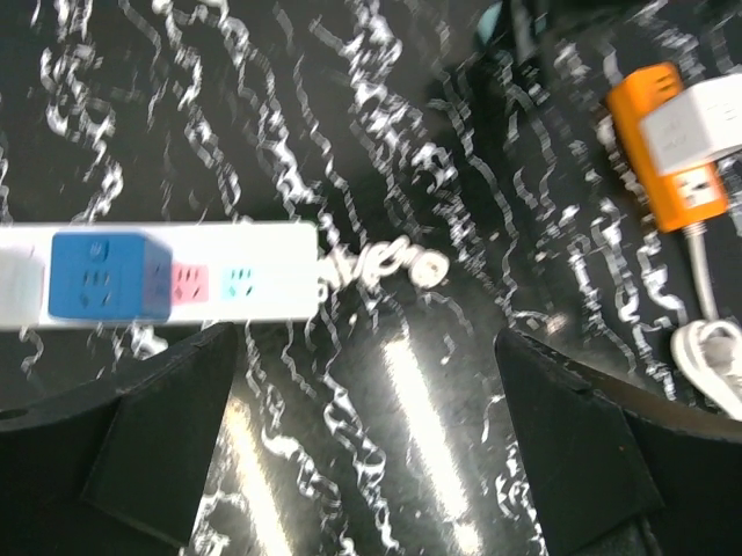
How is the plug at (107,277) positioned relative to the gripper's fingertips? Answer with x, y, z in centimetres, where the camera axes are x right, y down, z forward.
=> -17.4, -2.2, 14.7
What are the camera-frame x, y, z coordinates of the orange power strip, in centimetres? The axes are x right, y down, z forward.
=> 29.9, -8.1, 42.6
